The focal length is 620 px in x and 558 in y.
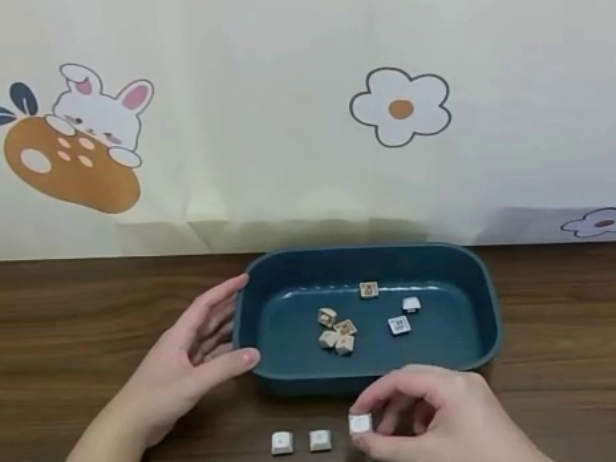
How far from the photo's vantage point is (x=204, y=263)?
0.722m

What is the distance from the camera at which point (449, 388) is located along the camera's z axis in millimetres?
446

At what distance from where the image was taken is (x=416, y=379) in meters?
0.457

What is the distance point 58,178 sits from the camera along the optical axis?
2.073ft

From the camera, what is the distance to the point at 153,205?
2.118 feet

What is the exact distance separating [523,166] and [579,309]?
18.9 cm

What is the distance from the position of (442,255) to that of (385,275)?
0.217 ft

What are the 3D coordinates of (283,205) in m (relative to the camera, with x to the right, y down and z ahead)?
(-0.024, -0.029, 0.641)

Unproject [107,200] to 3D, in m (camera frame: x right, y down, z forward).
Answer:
(-0.200, -0.034, 0.643)

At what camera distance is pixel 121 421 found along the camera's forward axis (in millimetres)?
504

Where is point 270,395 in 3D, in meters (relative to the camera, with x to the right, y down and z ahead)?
(-0.034, 0.172, 0.595)

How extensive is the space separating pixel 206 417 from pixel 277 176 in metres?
0.256

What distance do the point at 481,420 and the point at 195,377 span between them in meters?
0.233

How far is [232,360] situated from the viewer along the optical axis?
0.530 m

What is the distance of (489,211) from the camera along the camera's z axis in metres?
0.629

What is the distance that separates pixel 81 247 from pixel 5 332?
0.119 meters

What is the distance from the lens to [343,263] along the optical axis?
655 millimetres
